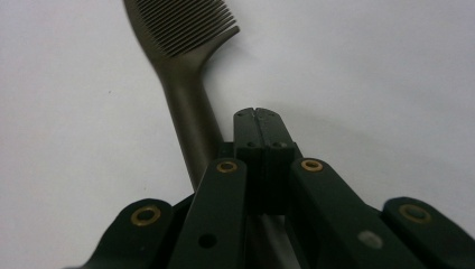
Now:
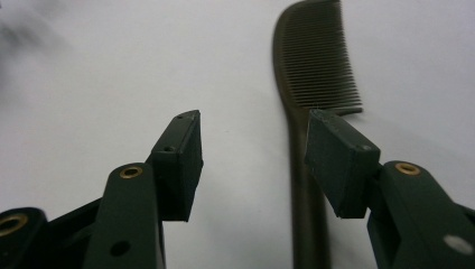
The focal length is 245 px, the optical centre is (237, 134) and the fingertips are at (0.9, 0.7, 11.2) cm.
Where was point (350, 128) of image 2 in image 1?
[182, 63]
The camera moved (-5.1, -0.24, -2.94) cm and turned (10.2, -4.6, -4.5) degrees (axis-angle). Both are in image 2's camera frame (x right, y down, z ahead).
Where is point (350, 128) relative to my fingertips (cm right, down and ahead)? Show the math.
In image 1: (182, 63)
Lens distortion: small
Corrected for the turn = (182, 63) rotated by (-10.2, 4.6, 4.5) degrees = (208, 106)
Shift in x = 208 − 350 = -142 px
Pixels from centre = 208 − 237 = -29 px
Depth = (focal length × move right − pixels from centre × move ahead) / shift = (245 × (-5.1) − (-29) × (-2.94)) / (-142) = (-1249.5 − 85.26) / (-142) = -1334.76 / (-142) = 9.4 cm
Right of the camera = (x − centre x) × depth / focal length = (350 − 237) × 9.4 / 245 = 4.3 cm
Down from the camera = (y − centre y) × depth / focal length = (128 − 134) × 9.4 / 245 = -0.2 cm
From the fingertips = (right, down, depth) − fingertips = (4.3, -0.2, 9.4) − (0.9, 0.7, 11.2) = (3.4, -0.9, -1.8) cm
Would the fingertips close on that exact spot? maybe
